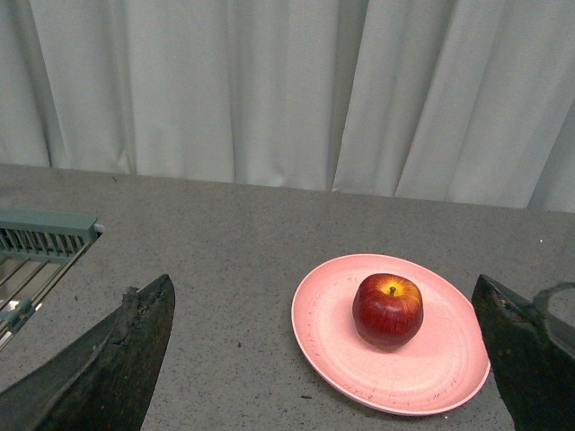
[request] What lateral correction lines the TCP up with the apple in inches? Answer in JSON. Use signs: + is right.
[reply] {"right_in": 3.8}
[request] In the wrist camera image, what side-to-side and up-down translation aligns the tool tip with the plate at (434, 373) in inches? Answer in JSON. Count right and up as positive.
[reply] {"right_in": 5.9, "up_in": -10.6}
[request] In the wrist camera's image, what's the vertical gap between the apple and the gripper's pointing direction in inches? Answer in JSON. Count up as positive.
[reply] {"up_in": -7.6}
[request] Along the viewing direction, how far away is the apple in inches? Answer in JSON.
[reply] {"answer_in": 14.8}
